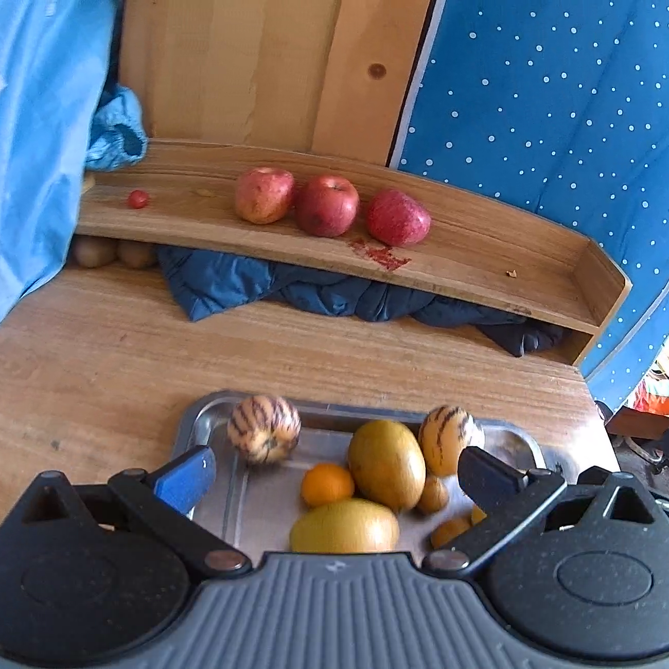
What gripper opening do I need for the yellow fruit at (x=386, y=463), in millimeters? Looks like 49 millimeters.
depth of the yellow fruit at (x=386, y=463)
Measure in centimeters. I'd say 24.2 centimeters.
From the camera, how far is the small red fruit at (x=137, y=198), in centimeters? About 37.0 centimeters from the camera.
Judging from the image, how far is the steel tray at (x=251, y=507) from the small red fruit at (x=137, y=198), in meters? I get 0.356 meters.
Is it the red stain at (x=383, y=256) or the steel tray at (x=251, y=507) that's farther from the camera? The red stain, by depth.
